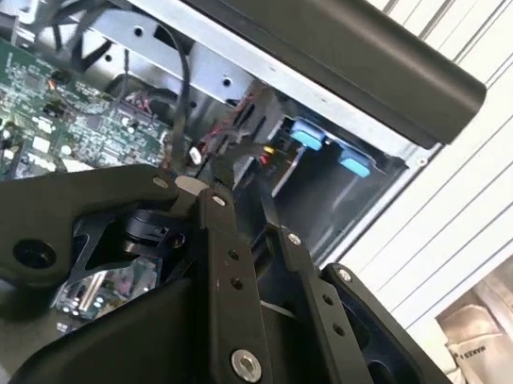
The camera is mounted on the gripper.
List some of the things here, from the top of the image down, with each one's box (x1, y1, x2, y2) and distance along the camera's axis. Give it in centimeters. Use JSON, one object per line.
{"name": "black cable", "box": [160, 24, 190, 174], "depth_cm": 24.5}
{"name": "black cable", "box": [104, 74, 125, 94], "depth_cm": 32.4}
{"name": "black cable", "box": [145, 89, 179, 106], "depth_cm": 31.3}
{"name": "black cable", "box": [224, 142, 285, 162], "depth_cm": 19.6}

